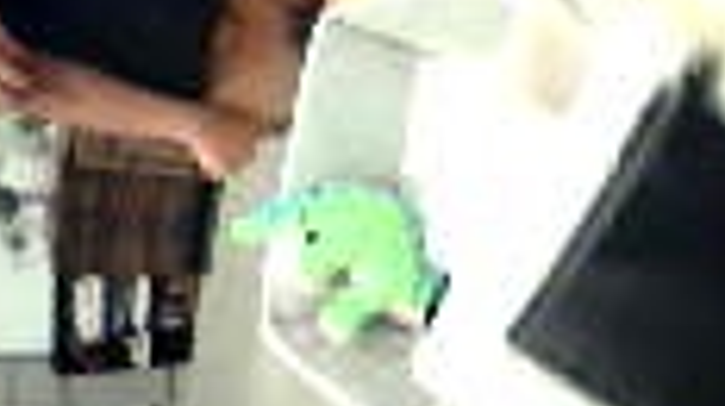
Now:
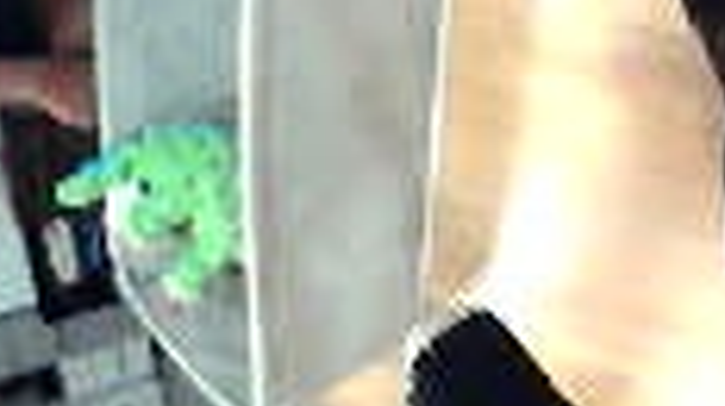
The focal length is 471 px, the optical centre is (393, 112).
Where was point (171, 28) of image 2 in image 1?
[354, 107]
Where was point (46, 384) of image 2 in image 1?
out of view
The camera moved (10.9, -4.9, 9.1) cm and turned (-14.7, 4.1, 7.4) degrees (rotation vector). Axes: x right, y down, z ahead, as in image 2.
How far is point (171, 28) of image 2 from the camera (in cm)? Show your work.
In image 1: (354, 107)
Lens distortion: too large to triangulate
Estimated depth ≈ 38.9 cm
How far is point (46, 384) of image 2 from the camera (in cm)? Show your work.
In image 1: out of view, so can't triangulate
Estimated depth ≈ 236.7 cm
